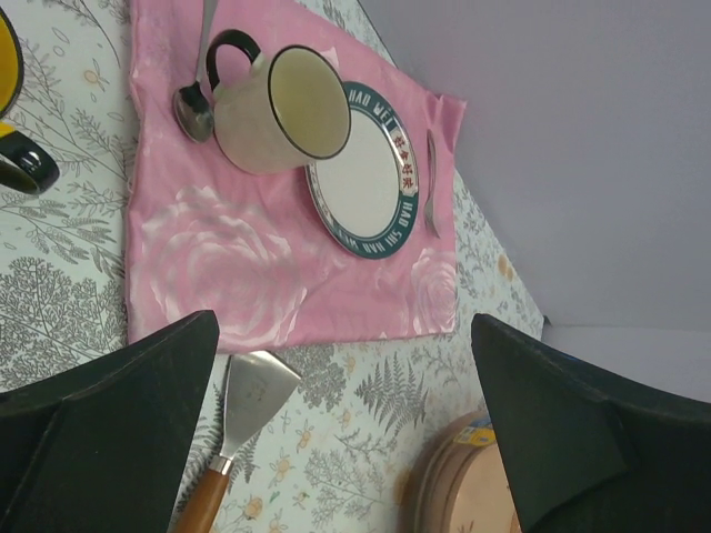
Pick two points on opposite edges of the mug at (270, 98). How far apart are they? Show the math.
Actual size ≈ 10.8 cm
Endpoints: (214, 106), (343, 89)
Size in pixels = √((343 - 214)² + (106 - 89)²) = 130 px
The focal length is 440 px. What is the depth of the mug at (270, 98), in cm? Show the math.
Depth = focal length × actual size / size in pixels = 440 × 10.8 / 130 = 36.6 cm
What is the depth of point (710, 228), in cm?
64.9
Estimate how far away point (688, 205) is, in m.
0.63
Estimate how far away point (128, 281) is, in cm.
30.3
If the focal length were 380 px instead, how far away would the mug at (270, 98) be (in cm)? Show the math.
Depth = focal length × actual size / size in pixels = 380 × 10.8 / 130 = 31.6 cm
